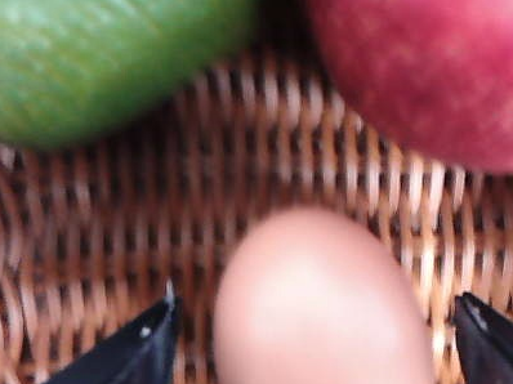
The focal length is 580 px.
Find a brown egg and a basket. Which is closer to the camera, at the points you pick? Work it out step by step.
Brown egg: at (325, 360), depth ≈ 10.6 cm
Basket: at (30, 253), depth ≈ 13.7 cm
Depths: 10.6 < 13.7
Answer: brown egg
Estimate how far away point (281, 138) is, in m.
0.141
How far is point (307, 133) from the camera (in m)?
0.141
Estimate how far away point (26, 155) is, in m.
0.136
